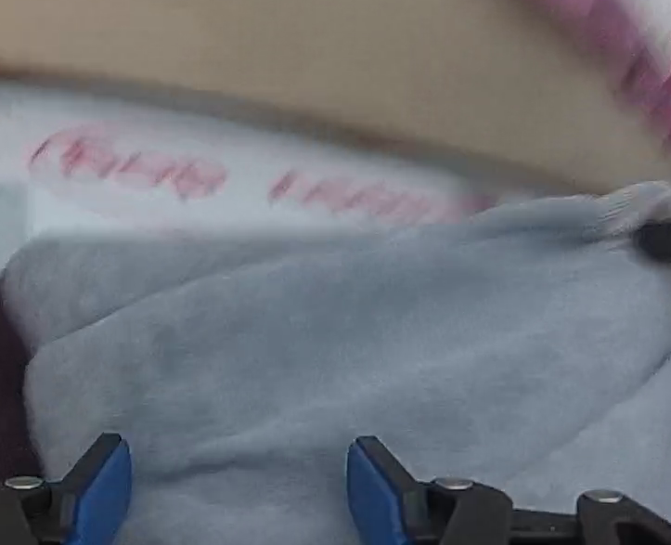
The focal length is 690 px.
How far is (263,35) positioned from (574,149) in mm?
300

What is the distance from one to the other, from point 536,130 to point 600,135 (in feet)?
0.244

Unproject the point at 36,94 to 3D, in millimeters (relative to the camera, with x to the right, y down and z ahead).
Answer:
(-160, -101, 345)

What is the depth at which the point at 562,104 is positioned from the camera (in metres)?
0.520

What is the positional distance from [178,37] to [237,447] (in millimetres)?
287

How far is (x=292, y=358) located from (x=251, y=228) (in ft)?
0.557

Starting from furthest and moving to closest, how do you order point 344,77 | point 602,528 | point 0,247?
point 344,77, point 0,247, point 602,528

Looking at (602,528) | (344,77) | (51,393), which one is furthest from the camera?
(344,77)

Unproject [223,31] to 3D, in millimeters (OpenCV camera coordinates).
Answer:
(-61, -139, 376)

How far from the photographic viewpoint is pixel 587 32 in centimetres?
44.8

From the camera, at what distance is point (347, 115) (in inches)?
17.76

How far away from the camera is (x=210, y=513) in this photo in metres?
0.139

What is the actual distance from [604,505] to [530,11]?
42.7cm

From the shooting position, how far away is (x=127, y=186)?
312 millimetres

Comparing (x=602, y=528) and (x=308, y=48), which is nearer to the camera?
(x=602, y=528)

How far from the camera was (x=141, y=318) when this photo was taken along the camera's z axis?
15.8 centimetres

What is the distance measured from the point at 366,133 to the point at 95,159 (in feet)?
0.674

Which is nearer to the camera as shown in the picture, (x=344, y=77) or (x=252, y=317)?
(x=252, y=317)

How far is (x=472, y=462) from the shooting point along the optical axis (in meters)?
0.171

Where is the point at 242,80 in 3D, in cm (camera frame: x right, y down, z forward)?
(-5.3, -11.6, 40.3)

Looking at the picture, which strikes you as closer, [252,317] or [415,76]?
[252,317]

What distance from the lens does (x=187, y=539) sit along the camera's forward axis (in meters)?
0.134

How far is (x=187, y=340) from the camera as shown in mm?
159
